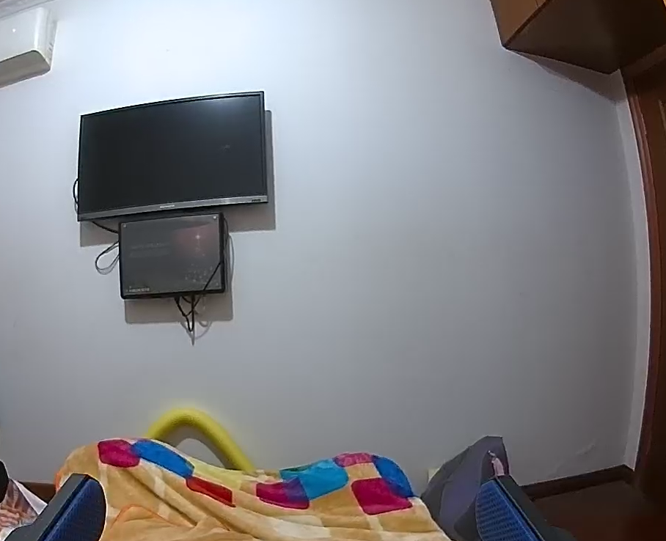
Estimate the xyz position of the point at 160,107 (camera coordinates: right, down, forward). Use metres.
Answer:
(-0.628, -0.645, 1.563)

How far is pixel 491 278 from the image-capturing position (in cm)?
174.8

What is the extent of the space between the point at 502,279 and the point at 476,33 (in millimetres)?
1128

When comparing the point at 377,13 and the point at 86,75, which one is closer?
the point at 86,75

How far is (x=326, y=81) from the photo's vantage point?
1716 mm

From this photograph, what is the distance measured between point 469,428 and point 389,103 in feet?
4.396

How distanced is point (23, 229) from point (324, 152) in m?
1.257

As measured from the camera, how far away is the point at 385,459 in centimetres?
96.8

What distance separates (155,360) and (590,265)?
6.168ft

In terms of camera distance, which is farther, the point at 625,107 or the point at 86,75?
the point at 625,107

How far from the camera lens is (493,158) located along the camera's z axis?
177.7cm

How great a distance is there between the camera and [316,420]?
164.1 cm

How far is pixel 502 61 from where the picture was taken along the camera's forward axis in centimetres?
181.6

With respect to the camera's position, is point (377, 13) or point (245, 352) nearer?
point (245, 352)

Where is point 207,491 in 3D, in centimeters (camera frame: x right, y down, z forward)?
(-25.6, 44.9, 82.4)

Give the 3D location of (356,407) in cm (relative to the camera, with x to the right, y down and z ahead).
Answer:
(9.5, 51.3, 166.0)

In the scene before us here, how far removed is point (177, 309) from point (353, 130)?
3.151 ft

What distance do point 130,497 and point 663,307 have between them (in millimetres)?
2155

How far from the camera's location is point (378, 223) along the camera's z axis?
67.13 inches

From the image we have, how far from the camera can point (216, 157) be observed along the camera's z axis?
1.576m

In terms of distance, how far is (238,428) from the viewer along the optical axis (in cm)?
160.6
